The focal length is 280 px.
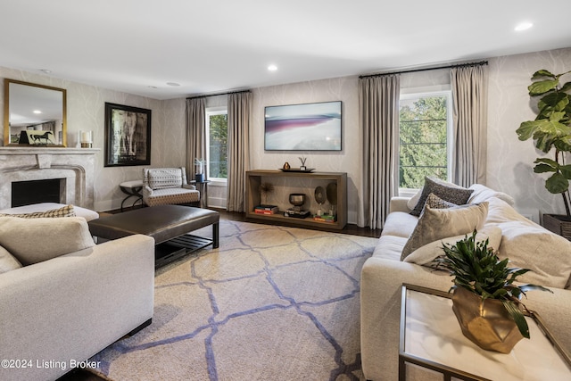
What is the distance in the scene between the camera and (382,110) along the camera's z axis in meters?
4.11

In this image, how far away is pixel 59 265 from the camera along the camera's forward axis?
4.20 ft

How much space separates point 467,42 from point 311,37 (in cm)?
175

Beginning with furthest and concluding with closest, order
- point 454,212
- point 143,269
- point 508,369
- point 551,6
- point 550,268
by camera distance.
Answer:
point 551,6 > point 143,269 > point 454,212 > point 550,268 > point 508,369

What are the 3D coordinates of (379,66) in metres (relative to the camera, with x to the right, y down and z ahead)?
(1.33, -1.75, 3.96)

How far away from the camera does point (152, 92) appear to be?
5.57 meters

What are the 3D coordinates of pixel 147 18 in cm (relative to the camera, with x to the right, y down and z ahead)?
(-128, -159, 260)

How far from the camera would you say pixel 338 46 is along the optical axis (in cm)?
329

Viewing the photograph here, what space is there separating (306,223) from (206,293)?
8.05 ft

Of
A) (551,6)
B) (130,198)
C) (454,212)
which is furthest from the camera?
(130,198)

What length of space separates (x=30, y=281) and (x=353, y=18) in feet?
9.78

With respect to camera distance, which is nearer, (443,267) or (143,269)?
(443,267)

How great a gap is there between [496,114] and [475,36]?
3.78ft

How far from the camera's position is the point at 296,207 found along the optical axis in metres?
4.90

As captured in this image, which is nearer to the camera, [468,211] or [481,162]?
[468,211]

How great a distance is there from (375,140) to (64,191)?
510cm

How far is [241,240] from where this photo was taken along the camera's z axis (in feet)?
11.8

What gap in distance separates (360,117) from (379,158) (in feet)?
2.27

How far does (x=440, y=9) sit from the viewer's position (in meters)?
2.45

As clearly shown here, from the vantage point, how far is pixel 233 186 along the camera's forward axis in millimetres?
5461

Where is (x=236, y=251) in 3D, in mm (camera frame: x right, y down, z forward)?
(-555, 692, 3201)

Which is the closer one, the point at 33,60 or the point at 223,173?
the point at 33,60

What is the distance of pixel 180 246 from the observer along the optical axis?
309 centimetres
